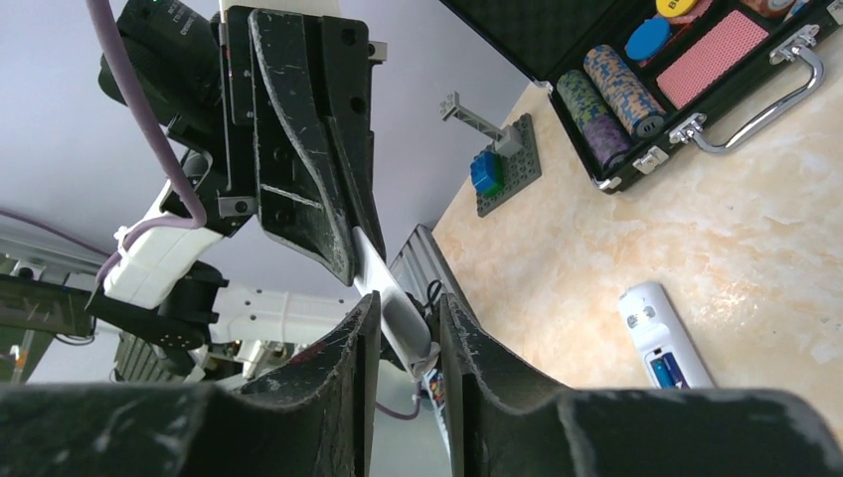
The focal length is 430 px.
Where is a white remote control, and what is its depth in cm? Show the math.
Position in the image: (674, 367)
Edge pixels: (639, 354), (684, 330)
Size in the image = sqrt((684 - 639)**2 + (354 - 330)**2) = 51 px
Actual size ~ 4.3 cm
Depth = focal length * actual size / size in the image = 430 * 4.3 / 51 = 36.3 cm
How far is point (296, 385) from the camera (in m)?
0.072
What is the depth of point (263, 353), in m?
1.420
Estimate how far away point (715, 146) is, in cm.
40.0
